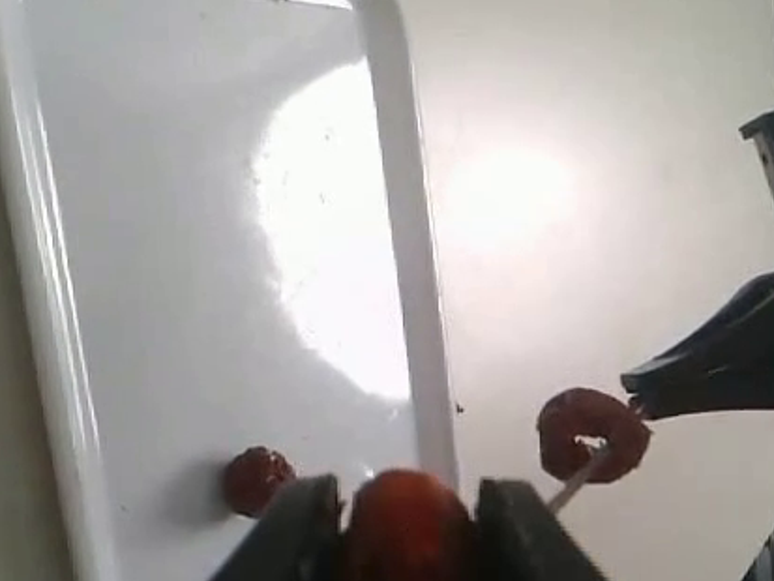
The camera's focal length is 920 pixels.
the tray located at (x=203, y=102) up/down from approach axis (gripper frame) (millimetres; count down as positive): -24
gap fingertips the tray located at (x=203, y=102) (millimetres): 232
